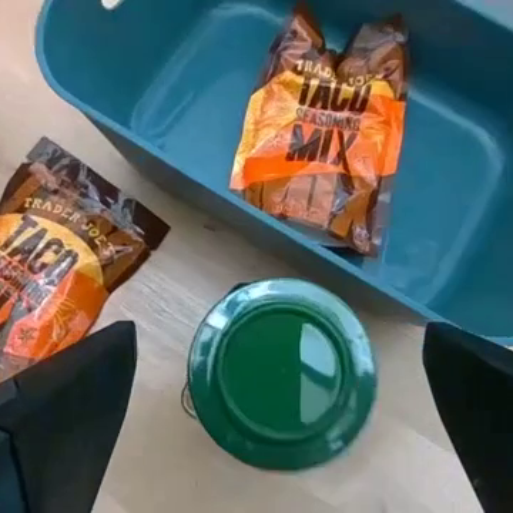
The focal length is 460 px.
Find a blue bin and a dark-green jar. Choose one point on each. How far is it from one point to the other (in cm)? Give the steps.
Blue bin: at (492, 214), depth ≈ 21.7 cm
Dark-green jar: at (280, 374), depth ≈ 10.6 cm
Difference in the image plane ≈ 12.1 cm
Depth difference = 21.7 − 10.6 = 11.1 cm
Total distance = √(difference in the image plane² + depth difference²) = √(12.1² + 11.1²) = 16.4 cm
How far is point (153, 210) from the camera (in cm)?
22.5
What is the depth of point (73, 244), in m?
0.209
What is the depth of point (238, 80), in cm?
23.8
